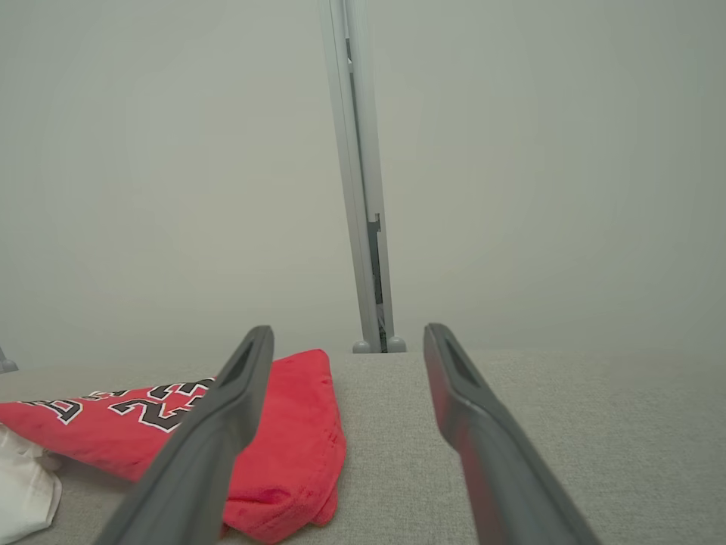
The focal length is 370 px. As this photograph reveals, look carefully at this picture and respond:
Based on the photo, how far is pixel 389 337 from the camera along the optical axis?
0.775m

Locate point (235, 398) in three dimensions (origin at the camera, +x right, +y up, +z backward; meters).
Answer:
(-0.029, -0.029, -0.082)

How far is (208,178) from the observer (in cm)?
72.5

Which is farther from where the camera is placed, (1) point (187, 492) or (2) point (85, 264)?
(2) point (85, 264)

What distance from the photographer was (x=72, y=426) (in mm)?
265

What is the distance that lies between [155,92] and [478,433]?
32.66 inches

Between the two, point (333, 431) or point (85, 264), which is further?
point (85, 264)

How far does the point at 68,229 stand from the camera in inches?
30.50

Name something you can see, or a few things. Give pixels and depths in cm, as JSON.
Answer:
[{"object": "garment", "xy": [124, 425], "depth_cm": 27.6}]

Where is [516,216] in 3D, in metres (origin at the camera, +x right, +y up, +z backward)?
(0.280, 0.101, -0.701)

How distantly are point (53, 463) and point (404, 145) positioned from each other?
65.9 centimetres

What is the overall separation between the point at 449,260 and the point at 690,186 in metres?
0.421

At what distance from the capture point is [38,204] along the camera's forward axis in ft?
2.513

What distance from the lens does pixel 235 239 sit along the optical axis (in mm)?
750

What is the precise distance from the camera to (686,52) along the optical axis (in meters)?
0.618

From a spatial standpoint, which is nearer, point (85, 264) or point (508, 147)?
point (508, 147)

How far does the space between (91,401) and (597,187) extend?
0.793 metres

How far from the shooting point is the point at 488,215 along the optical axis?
70.5cm
